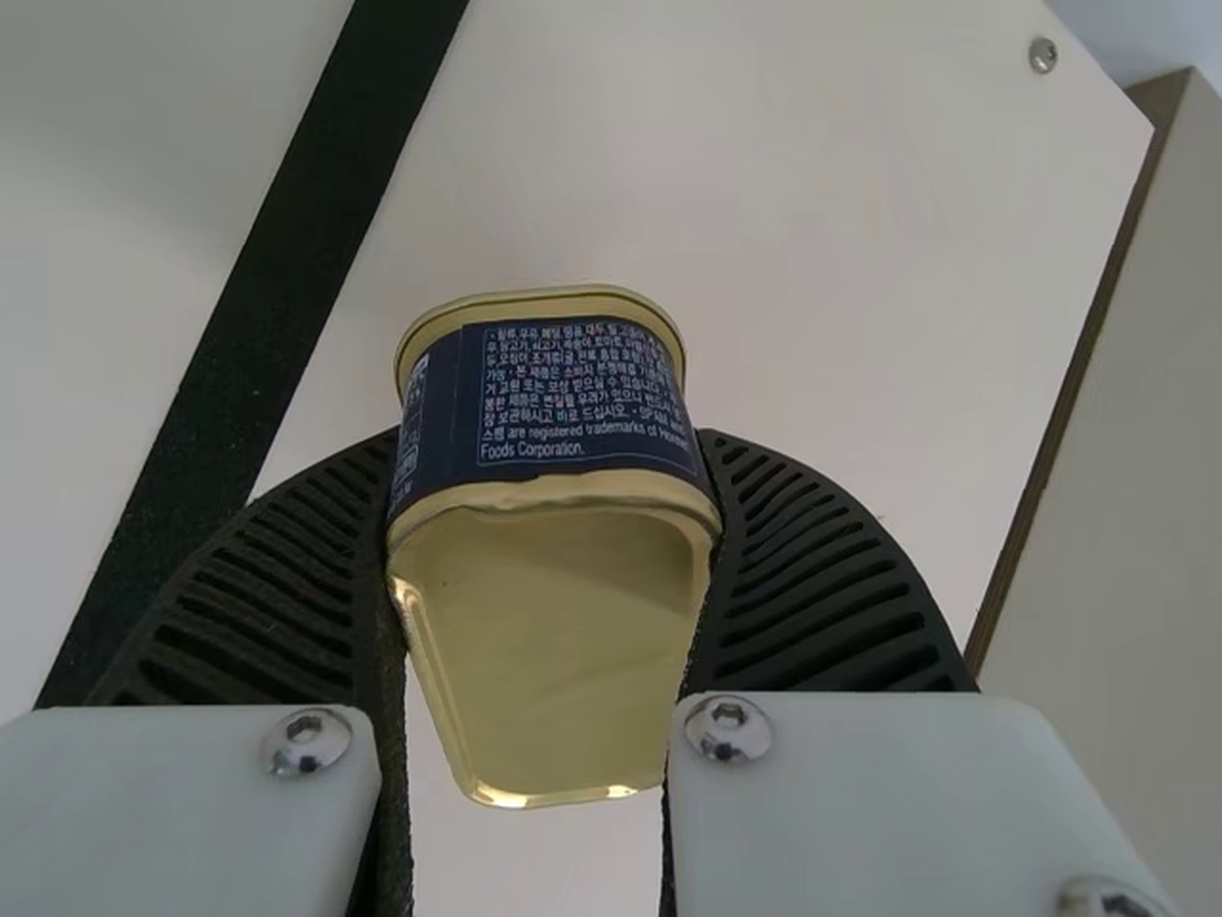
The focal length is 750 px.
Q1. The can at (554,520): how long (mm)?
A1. Approximately 84 millimeters.

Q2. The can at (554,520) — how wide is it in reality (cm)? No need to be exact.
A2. Approximately 4 centimeters.

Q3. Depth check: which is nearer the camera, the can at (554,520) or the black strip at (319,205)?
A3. The can.

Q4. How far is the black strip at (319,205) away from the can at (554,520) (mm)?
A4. Approximately 134 millimeters.

